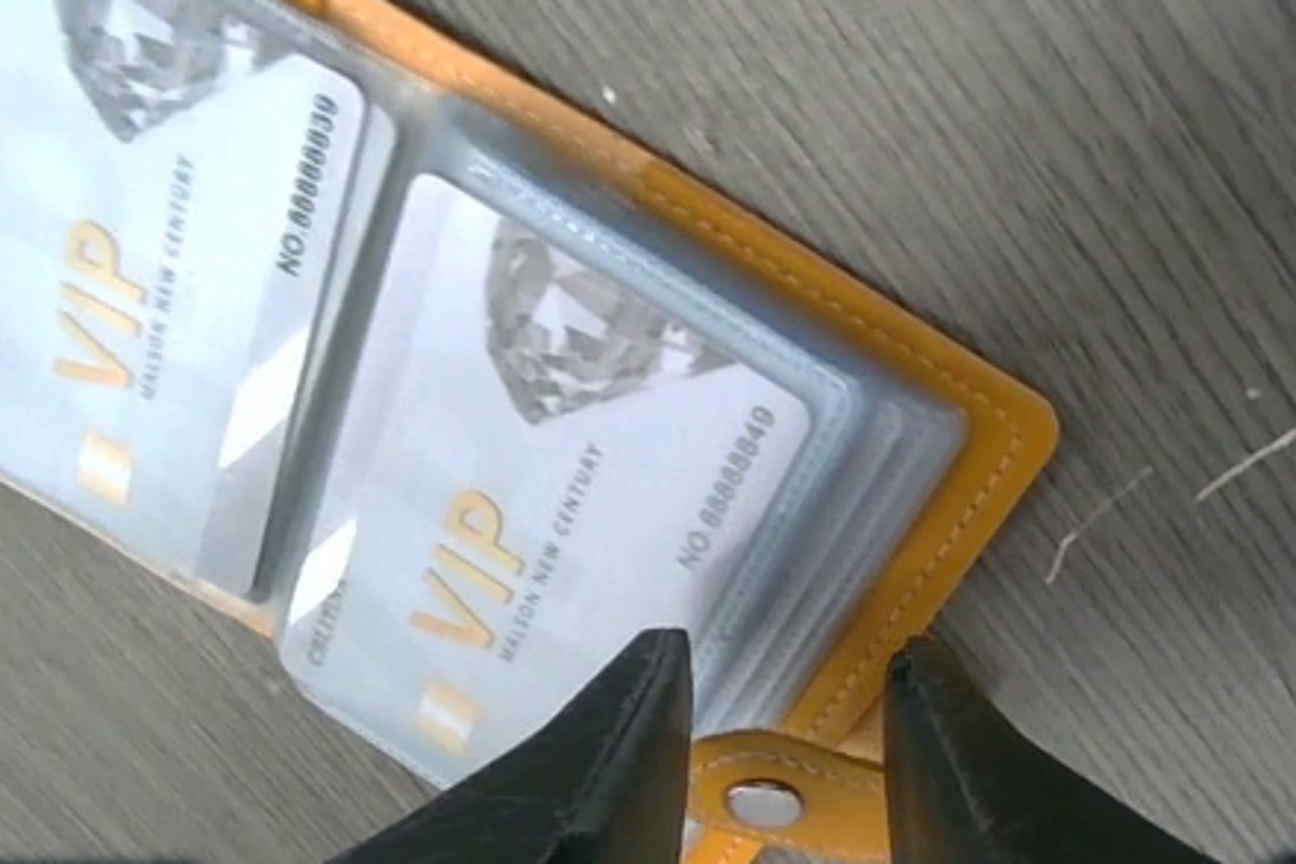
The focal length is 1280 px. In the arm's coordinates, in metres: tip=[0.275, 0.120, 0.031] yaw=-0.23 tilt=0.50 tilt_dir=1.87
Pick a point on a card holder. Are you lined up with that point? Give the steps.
Card holder: pixel (304, 298)
Where the gripper would land: (799, 622)
Offset right in the image ≈ -0.067 m
Offset up in the image ≈ 0.035 m
Image right, in the arm's axes = (cos(yaw), sin(yaw)) = (cos(-0.23), sin(-0.23)) = (0.974, -0.228)
Image up, in the arm's axes = (-sin(yaw), cos(yaw)) = (0.228, 0.974)
Move = offset right · image right + offset up · image up = -0.067 · (0.974, -0.228) + 0.035 · (0.228, 0.974) = (-0.057, 0.049) m
Goal = tip + move = (0.275, 0.120) + (-0.057, 0.049) = (0.218, 0.169) m
Length of the move = √((-0.057)² + 0.049²) = 0.075 m
Lined up (within 0.02 m)? 0.075 ≥ 0.02, so no
